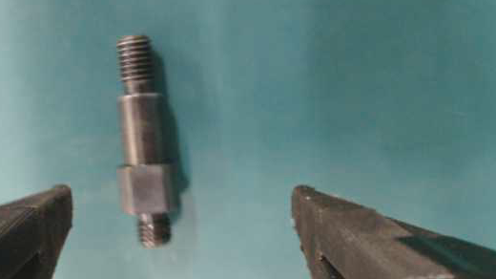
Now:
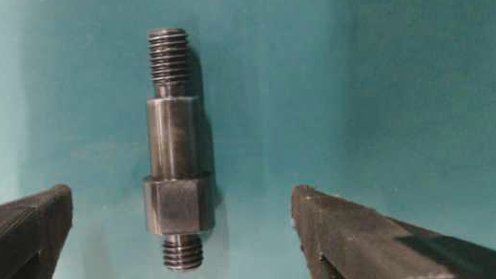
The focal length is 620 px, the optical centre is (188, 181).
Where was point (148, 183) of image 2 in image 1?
[121, 170]
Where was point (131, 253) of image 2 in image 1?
[110, 233]
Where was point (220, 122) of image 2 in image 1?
[184, 116]
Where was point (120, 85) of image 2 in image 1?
[96, 86]
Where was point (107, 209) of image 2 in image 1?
[88, 195]
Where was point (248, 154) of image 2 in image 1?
[210, 143]
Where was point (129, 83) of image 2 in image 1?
[103, 84]
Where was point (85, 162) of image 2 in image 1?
[67, 154]
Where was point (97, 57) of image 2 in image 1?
[75, 62]
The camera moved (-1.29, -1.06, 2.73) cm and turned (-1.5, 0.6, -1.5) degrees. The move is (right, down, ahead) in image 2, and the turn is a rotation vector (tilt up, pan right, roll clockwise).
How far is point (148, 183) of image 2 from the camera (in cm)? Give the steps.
Same point in image 1: (121, 170)
Lens distortion: small
Without the rotation = (121, 170) rotated by (1.5, -0.6, 1.5) degrees = (115, 152)
Parallax in x = 115 - 148 = -33 px
Pixels from centre = 115 - 188 = -73 px
Depth = (focal length · move right - pixels from centre · move ahead) / parallax = (620 · (-1.29) - (-73) · 2.73) / (-33) = (-799.8 - (-199.29)) / (-33) = -600.51 / (-33) = 18.2 cm
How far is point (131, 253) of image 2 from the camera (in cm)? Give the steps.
Same point in image 1: (110, 233)
Lens distortion: small
Without the rotation = (110, 233) rotated by (1.5, -0.6, 1.5) degrees = (102, 215)
Parallax in y = 215 - 253 = -38 px
Pixels from centre = 215 - 181 = 34 px
Depth = (focal length · move down - pixels from centre · move ahead) / parallax = (620 · (-1.06) - 34 · 2.73) / (-38) = (-657.2 - 92.82) / (-38) = -750.02 / (-38) = 19.7 cm
